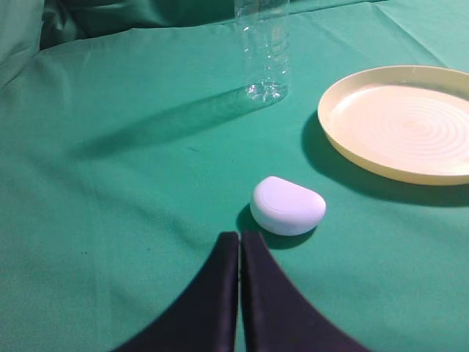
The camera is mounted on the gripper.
forward fingertip travel left to the small white rounded case near (286, 205):
14.1 centimetres
gripper tip distance to the plate near (404, 124):
30.1 centimetres
the small white rounded case near (286, 205) L-R distance from jaws:
3.6 centimetres to the right
